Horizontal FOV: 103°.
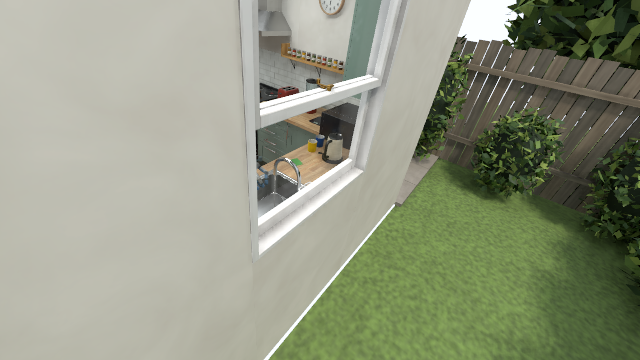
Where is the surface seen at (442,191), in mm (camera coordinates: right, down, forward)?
(1791, 168, 3767)

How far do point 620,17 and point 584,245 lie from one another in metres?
2.75

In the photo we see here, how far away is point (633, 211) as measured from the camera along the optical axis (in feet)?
9.47

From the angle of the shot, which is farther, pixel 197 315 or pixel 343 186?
pixel 343 186

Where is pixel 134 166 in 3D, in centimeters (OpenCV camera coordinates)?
(-38.2, -2.8, 53.1)

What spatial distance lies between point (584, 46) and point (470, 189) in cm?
225.9

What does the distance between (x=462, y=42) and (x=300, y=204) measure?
11.677 feet

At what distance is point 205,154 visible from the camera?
659mm

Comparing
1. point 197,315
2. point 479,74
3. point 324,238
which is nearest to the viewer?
point 197,315

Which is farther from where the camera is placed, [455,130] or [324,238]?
[455,130]

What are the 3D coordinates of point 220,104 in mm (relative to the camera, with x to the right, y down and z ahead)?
(-244, -185, 632)

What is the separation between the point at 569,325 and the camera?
89.56 inches

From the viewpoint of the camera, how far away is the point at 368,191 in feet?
6.78

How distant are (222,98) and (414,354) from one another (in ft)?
7.24

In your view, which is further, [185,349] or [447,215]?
[447,215]

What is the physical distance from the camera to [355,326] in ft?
6.72

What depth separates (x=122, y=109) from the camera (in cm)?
47.1

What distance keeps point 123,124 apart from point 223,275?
65.3 cm

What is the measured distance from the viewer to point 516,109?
11.886ft

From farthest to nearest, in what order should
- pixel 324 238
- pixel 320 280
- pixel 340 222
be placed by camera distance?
pixel 320 280 → pixel 340 222 → pixel 324 238

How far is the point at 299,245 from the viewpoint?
140.4 cm

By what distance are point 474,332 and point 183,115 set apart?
8.588ft

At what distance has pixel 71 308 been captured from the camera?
0.55 metres
